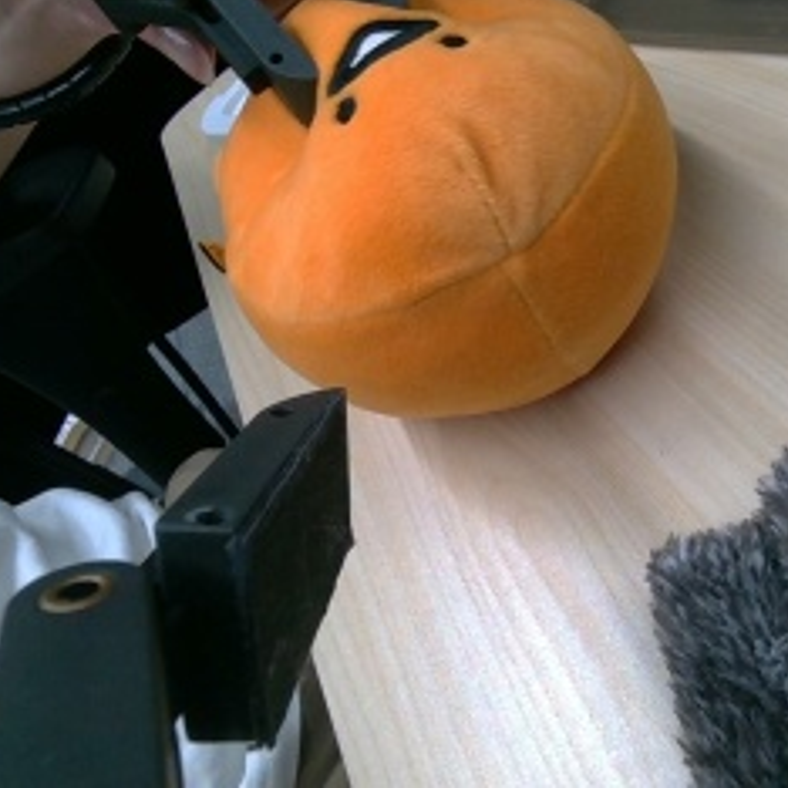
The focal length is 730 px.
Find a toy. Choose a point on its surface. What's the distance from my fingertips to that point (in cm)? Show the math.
Where the fingertips would meet: at (559, 426), depth ≈ 11.2 cm
Toy: at (449, 217), depth ≈ 15.0 cm
Forward = object depth - fingertip depth = 15.0 - 11.2 = 3.8 cm
Right of the fingertips ≈ -1.9 cm
Down from the fingertips ≈ -4.1 cm
Distance = sqrt(forward^2 + right^2 + down^2) = sqrt(3.8^2 + (-1.9)^2 + (-4.1)^2) = 5.9 cm
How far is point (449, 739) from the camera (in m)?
0.17
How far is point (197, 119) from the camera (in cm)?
51.7
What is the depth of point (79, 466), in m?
1.37
